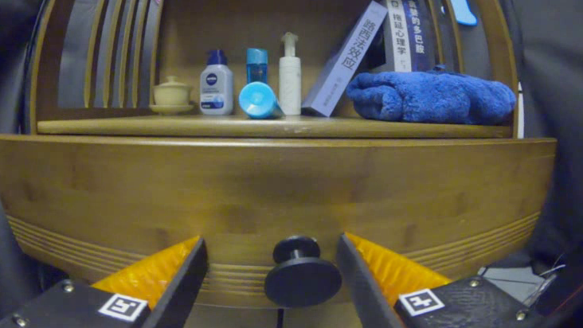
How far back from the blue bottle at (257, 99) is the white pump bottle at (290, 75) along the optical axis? 26.0 cm
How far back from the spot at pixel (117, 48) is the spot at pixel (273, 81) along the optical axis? 17.7 cm
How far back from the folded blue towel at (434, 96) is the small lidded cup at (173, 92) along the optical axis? 20.3 cm
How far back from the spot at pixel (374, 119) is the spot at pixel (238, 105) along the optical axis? 21.9 cm
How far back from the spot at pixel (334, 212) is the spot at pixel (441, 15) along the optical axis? 15.2 cm
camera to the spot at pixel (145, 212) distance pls 14.4 cm
